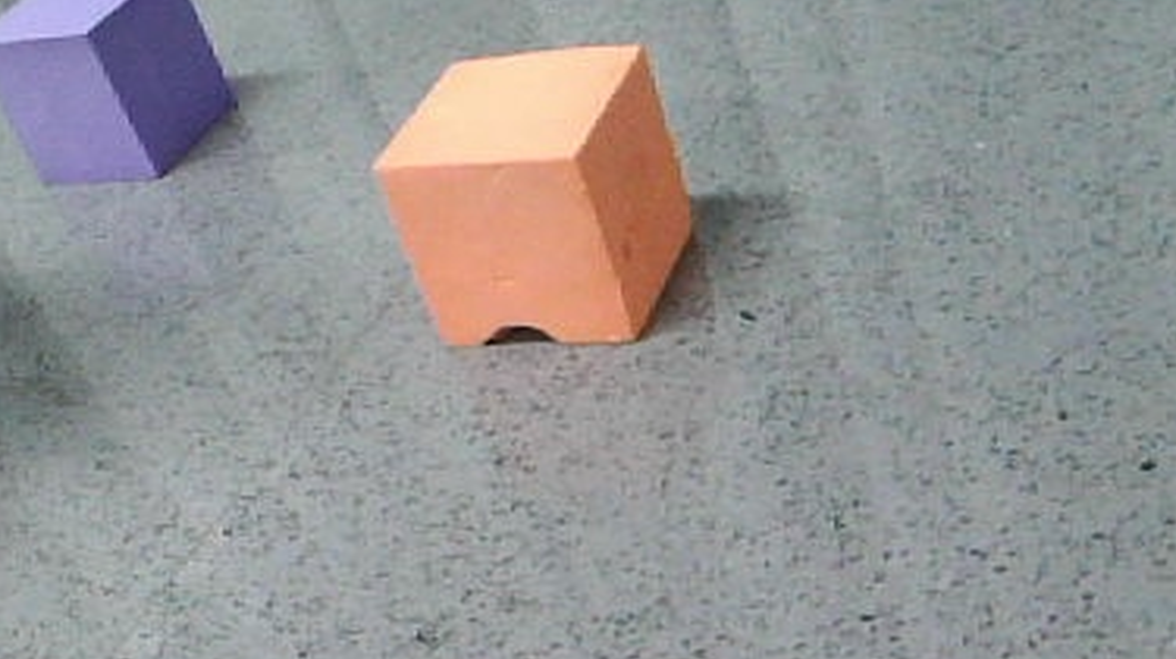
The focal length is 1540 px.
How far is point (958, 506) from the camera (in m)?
0.352
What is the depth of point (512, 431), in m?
0.416
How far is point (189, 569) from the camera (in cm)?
40.7
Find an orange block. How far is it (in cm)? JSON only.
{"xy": [531, 174], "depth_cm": 40.2}
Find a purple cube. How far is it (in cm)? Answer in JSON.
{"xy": [98, 64], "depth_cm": 56.6}
